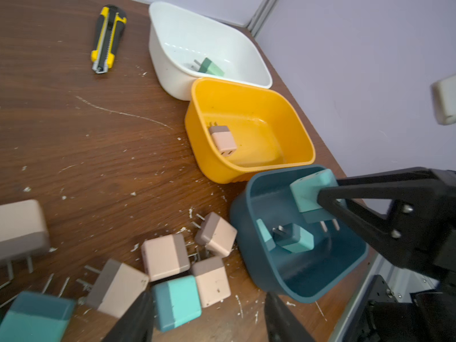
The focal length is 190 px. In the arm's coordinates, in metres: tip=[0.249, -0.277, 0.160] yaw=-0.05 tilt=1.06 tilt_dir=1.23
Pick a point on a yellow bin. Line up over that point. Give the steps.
Yellow bin: pixel (258, 114)
Spot straight below the gripper: (145, 300)
Gap right in the picture ~ 0.189 m
Gap up in the picture ~ 0.338 m
Picture right, in the arm's axes = (cos(yaw), sin(yaw)) = (cos(-0.05), sin(-0.05)) = (0.999, -0.050)
Picture up, in the arm's axes = (-sin(yaw), cos(yaw)) = (0.050, 0.999)
Move = gap right * picture right + gap up * picture up = 0.189 * (0.999, -0.050) + 0.338 * (0.050, 0.999) = (0.206, 0.328) m
Goal = tip + move = (0.249, -0.277) + (0.206, 0.328) = (0.455, 0.051) m
Distance to move = sqrt(0.206**2 + 0.328**2) = 0.387 m
Lined up to begin with (within 0.02 m)? 0.387 >= 0.02, so no
